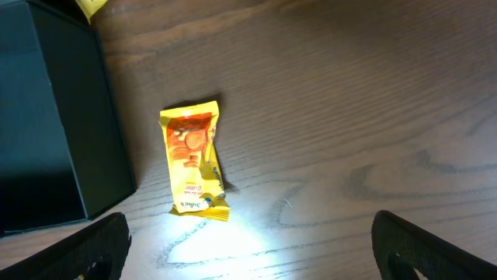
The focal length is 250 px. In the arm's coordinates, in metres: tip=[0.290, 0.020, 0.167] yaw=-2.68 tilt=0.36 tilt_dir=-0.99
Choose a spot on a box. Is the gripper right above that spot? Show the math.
Box: at (66, 174)
Going straight down, the gripper lands at: (254, 158)
Offset right in the image ≈ -0.213 m
Offset up in the image ≈ -0.020 m
Image right, in the arm's axes = (cos(yaw), sin(yaw)) = (cos(-2.68), sin(-2.68)) = (-0.895, -0.445)
Image up, in the arm's axes = (-sin(yaw), cos(yaw)) = (0.445, -0.895)
Move = offset right × image right + offset up × image up = -0.213 × (-0.895, -0.445) + (-0.020) × (0.445, -0.895) = (0.182, 0.113) m
Target = tip + move = (0.290, 0.020) + (0.182, 0.113) = (0.472, 0.133) m
Length of the move = √(0.182² + 0.113²) = 0.214 m
Lined up (within 0.02 m)? 0.214 ≥ 0.02, so no
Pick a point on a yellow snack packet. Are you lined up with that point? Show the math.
Yellow snack packet: at (189, 121)
Going straight down, the gripper lands at: (254, 158)
Offset right in the image ≈ -0.065 m
Offset up in the image ≈ 0.040 m
Image right, in the arm's axes = (cos(yaw), sin(yaw)) = (cos(-2.68), sin(-2.68)) = (-0.895, -0.445)
Image up, in the arm's axes = (-sin(yaw), cos(yaw)) = (0.445, -0.895)
Move = offset right × image right + offset up × image up = -0.065 × (-0.895, -0.445) + 0.040 × (0.445, -0.895) = (0.076, -0.007) m
Target = tip + move = (0.290, 0.020) + (0.076, -0.007) = (0.366, 0.013) m
Length of the move = √(0.076² + (-0.007)²) = 0.076 m
Lined up (within 0.02 m)? 0.076 ≥ 0.02, so no
